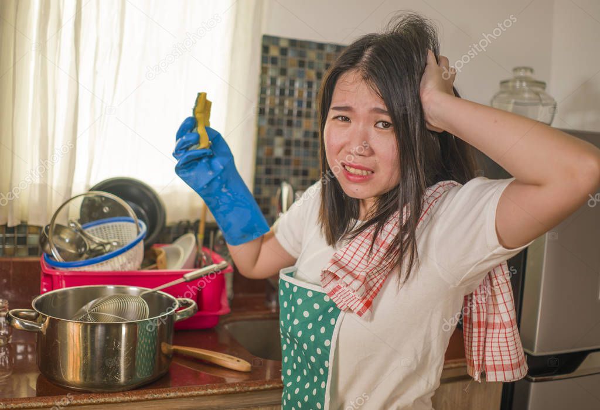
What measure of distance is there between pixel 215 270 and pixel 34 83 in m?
0.73

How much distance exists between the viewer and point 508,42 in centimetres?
183

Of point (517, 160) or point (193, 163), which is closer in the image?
point (517, 160)

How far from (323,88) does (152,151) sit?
2.57 ft

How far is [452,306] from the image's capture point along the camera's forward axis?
82 centimetres

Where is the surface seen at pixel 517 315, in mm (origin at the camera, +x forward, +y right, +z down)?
(1249, 527, 267)

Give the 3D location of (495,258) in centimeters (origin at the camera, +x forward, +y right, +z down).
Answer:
(74, 28, 8)

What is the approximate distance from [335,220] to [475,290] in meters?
0.27

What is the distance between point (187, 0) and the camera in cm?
151

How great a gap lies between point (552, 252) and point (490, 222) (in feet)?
1.90

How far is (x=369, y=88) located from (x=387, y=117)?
59mm

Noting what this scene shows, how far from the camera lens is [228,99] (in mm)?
1589

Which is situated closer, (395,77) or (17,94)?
(395,77)

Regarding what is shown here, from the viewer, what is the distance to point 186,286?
4.16 feet

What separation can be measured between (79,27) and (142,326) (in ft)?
2.94

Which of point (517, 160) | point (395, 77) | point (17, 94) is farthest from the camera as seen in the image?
point (17, 94)

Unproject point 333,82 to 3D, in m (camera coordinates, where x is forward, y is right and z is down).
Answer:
(0.91, 0.06, -0.22)

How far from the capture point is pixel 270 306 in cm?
154

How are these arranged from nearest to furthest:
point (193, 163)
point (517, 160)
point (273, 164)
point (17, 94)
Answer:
point (517, 160)
point (193, 163)
point (17, 94)
point (273, 164)

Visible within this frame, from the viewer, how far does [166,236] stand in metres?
1.58

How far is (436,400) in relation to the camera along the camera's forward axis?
1161 millimetres

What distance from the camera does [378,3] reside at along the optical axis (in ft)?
5.50

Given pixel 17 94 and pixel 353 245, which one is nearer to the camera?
pixel 353 245
